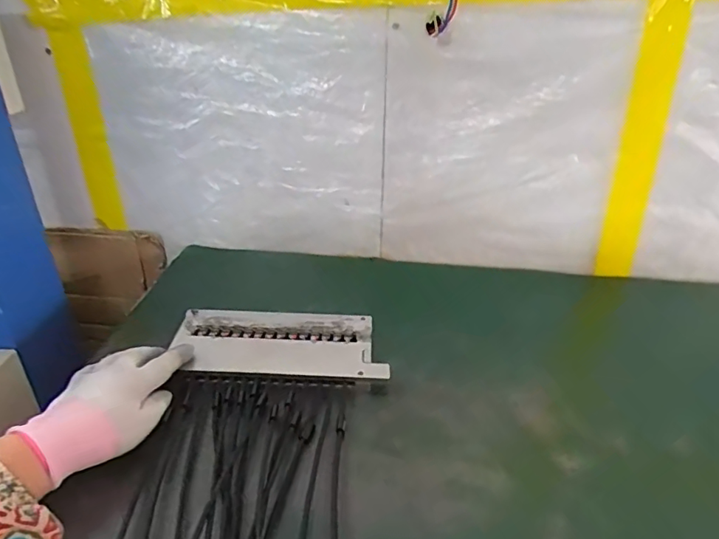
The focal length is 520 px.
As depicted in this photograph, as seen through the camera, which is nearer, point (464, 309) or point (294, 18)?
point (294, 18)

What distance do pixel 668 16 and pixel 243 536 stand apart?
2.030 feet

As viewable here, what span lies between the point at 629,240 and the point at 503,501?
43.3 centimetres

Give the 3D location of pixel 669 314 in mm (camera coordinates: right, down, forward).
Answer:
(393, 56, 660)

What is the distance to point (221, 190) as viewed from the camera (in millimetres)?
676

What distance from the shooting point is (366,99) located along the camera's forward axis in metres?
0.607

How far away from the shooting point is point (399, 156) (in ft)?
2.064

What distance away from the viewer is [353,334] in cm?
55.0

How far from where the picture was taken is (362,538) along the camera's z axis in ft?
1.213

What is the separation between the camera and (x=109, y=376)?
0.436 m

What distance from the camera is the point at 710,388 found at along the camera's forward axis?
66.4cm

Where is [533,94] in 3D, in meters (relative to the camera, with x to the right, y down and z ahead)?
(0.194, -0.196, 0.582)

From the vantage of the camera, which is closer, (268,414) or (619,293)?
(268,414)

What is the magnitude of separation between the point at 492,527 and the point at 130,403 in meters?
0.289

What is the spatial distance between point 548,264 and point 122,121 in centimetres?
58.9

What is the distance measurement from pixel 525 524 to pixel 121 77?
2.145 ft

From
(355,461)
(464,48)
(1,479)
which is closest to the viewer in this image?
(1,479)

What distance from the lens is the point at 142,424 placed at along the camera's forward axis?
0.422 m

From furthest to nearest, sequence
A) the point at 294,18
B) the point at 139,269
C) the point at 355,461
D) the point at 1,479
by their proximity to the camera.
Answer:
1. the point at 139,269
2. the point at 294,18
3. the point at 355,461
4. the point at 1,479

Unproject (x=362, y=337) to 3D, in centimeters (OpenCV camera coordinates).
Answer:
(0.3, 7.1, 54.4)

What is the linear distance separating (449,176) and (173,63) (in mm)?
338

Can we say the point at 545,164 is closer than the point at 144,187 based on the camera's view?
Yes

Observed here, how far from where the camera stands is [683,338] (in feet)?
2.170
